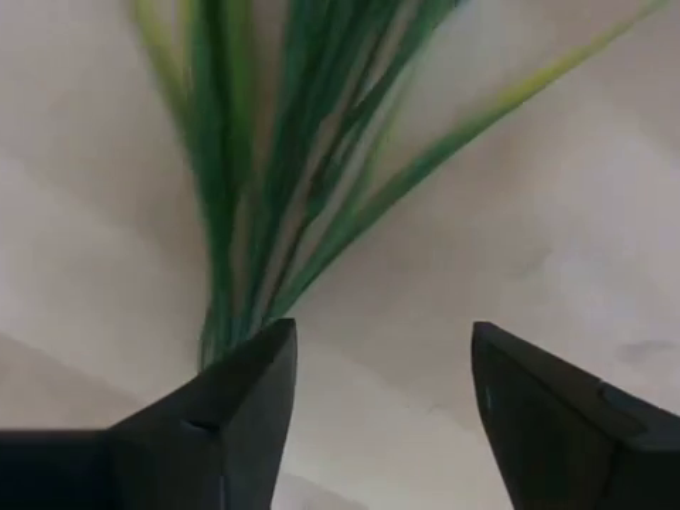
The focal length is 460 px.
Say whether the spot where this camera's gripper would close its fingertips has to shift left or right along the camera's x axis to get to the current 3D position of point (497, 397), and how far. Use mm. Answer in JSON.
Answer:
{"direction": "right", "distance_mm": 20}

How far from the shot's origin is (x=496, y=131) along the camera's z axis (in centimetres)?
10.8

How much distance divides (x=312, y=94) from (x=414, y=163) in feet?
0.095

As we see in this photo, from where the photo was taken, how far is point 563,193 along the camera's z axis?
0.377 feet

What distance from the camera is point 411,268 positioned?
121 millimetres

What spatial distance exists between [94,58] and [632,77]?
12.1 centimetres

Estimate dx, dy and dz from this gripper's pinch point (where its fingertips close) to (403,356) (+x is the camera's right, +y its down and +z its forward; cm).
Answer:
(0.7, 1.0, 2.2)

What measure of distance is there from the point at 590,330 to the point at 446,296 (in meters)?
0.045

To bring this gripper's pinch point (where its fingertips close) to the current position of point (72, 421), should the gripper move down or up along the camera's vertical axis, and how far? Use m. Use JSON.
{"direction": "down", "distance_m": 0.030}

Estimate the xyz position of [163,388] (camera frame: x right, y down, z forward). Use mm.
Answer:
(-51, 39, 132)

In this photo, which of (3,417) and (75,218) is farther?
(3,417)

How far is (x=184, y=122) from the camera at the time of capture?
104 millimetres

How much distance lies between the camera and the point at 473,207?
4.54 inches

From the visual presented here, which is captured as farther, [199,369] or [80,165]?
[199,369]

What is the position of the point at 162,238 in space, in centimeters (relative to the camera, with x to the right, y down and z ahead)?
(-4.4, -0.4, 11.4)

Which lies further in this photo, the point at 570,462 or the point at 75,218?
the point at 75,218

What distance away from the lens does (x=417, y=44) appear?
10.0 cm

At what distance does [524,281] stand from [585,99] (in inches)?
1.88

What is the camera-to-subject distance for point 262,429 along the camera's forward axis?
0.075 m

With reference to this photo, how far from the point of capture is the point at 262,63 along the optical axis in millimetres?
101

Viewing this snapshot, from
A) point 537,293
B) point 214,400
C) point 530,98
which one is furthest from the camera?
point 537,293

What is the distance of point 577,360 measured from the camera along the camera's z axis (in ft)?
0.443

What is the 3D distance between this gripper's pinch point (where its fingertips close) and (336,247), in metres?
0.026

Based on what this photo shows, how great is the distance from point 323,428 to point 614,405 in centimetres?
9.3

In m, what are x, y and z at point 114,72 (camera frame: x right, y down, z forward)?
(-0.049, -0.040, 0.099)

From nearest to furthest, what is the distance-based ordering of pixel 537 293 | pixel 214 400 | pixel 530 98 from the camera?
pixel 214 400 < pixel 530 98 < pixel 537 293
